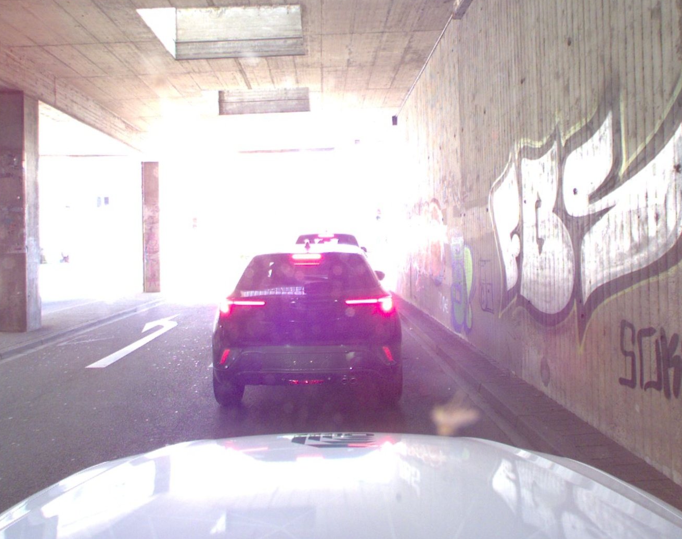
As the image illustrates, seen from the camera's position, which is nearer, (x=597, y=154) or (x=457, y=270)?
(x=597, y=154)

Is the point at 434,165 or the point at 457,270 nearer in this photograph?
the point at 457,270

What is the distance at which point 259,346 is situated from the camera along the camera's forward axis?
4.53 meters

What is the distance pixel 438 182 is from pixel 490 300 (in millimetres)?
3202

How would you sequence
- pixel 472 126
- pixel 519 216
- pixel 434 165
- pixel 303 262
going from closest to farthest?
1. pixel 303 262
2. pixel 519 216
3. pixel 472 126
4. pixel 434 165

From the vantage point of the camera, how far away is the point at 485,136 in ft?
20.6

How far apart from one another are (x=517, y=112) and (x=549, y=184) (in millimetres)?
1096

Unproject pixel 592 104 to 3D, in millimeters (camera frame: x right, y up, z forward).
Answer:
(1881, 1234, 3789)

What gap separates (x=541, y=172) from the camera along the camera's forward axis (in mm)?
4743

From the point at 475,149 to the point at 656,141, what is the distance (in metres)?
3.66

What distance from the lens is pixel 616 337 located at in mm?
3661

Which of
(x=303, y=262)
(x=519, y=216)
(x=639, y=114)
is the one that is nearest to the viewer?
(x=639, y=114)

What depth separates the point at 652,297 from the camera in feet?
10.6

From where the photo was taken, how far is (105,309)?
11280 millimetres

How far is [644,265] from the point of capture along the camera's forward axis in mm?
3269

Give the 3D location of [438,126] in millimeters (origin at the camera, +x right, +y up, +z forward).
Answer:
(1687, 2468, 8683)

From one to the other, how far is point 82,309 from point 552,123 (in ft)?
34.7

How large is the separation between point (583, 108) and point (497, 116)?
198cm

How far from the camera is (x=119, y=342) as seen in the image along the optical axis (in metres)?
7.97

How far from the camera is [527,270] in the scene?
17.0ft

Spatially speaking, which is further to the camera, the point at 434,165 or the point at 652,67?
the point at 434,165

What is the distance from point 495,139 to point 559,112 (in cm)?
164

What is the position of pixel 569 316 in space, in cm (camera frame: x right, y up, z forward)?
(191, -37, 433)
